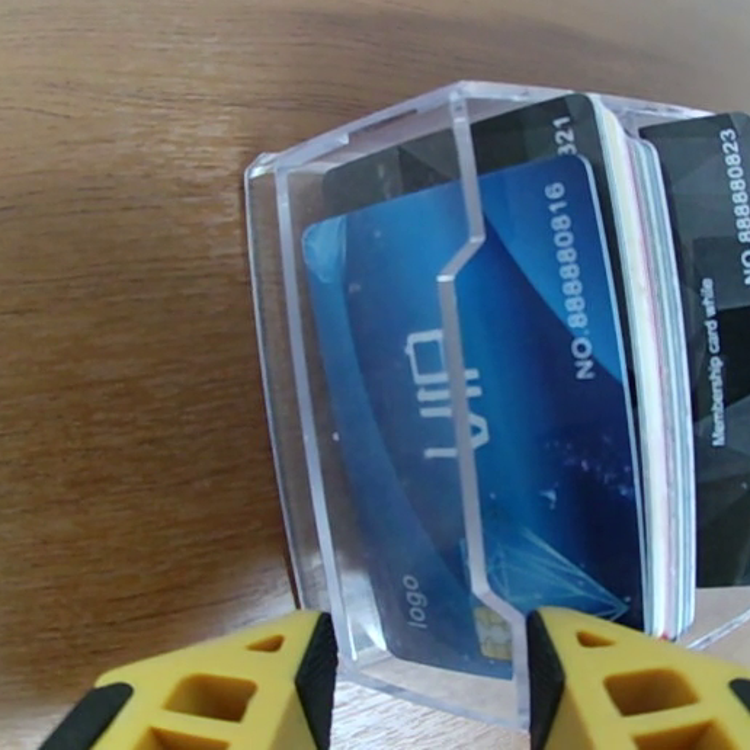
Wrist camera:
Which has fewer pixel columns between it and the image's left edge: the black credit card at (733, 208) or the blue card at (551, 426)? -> The blue card
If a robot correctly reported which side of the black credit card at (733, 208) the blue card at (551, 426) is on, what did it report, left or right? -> Left
